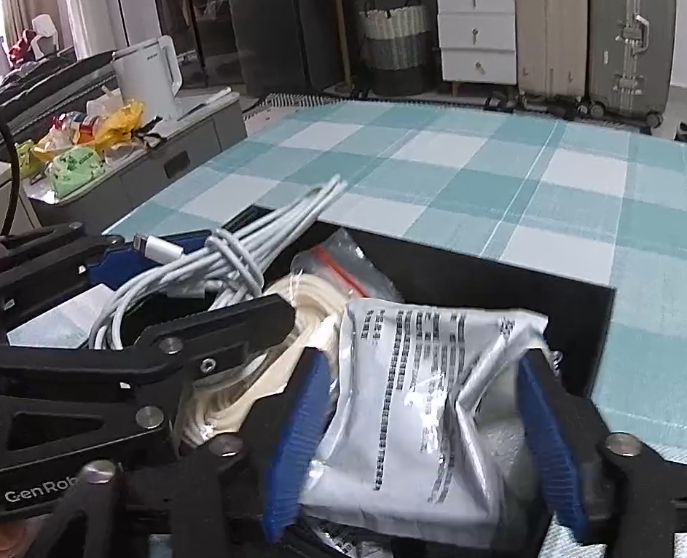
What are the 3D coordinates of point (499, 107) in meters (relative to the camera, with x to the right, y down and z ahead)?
(0.643, -0.726, 1.704)

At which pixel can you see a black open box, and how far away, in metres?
[578, 321], 0.140 metres

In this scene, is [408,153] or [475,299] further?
[408,153]

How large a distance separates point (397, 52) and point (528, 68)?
0.612 meters

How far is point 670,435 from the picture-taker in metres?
0.147

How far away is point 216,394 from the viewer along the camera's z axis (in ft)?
0.431

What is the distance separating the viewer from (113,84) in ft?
5.255

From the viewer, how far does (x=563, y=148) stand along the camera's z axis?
377 millimetres

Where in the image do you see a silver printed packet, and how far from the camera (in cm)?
(423, 401), 11.6 cm

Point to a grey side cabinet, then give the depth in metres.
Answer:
(170, 160), 0.949 metres

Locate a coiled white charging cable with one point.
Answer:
[228,255]

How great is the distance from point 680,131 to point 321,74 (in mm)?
1740

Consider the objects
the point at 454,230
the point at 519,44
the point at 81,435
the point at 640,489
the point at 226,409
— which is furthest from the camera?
the point at 519,44

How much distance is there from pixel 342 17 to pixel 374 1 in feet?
0.635

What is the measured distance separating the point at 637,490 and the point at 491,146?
0.390m

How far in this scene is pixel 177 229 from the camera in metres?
0.372

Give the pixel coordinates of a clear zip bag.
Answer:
(344, 269)

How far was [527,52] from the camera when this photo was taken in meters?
1.525

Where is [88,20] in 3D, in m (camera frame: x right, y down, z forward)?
(-2.102, -1.909, 2.644)

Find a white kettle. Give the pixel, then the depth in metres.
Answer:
(151,72), 0.952 metres

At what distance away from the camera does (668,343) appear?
0.609 feet

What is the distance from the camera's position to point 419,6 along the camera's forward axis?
1.734 meters

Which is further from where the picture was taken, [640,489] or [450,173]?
[450,173]
